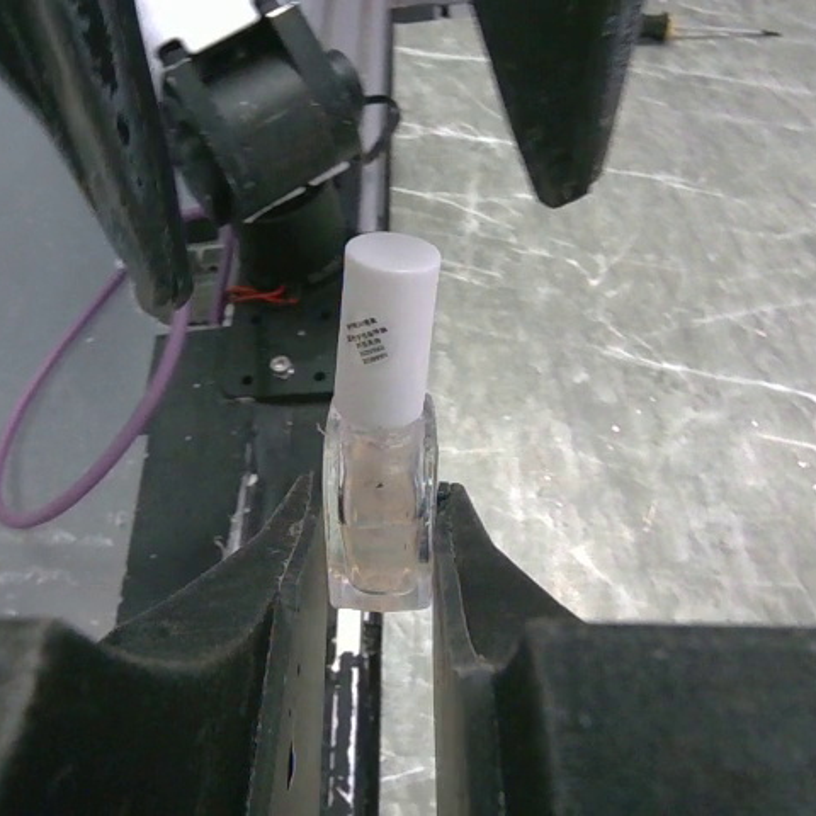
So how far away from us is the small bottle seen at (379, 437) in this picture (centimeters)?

Roughly 11.7 cm from the viewpoint.

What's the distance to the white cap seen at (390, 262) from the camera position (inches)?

Roughly 4.2 in.

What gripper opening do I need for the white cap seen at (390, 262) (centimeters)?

Something like 1.4 cm.

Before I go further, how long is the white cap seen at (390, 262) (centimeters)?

2.9 cm, roughly.

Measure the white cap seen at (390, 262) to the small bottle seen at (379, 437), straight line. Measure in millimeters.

That's roughly 28 mm.

